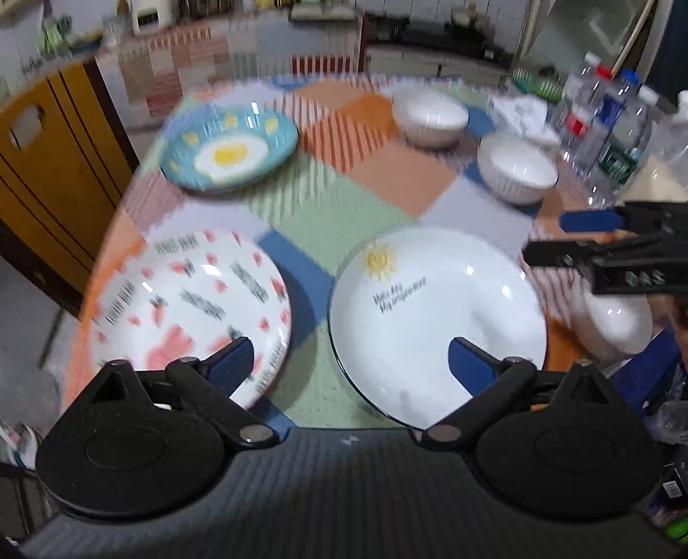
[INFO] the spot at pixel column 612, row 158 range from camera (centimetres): 35
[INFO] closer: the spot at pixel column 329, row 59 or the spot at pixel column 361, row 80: spot at pixel column 361, row 80
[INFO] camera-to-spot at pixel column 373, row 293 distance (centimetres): 30
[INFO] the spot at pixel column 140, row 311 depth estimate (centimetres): 27
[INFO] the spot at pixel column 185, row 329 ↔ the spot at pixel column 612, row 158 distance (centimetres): 61
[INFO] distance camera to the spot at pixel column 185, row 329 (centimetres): 27
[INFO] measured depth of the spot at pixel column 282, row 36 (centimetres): 106
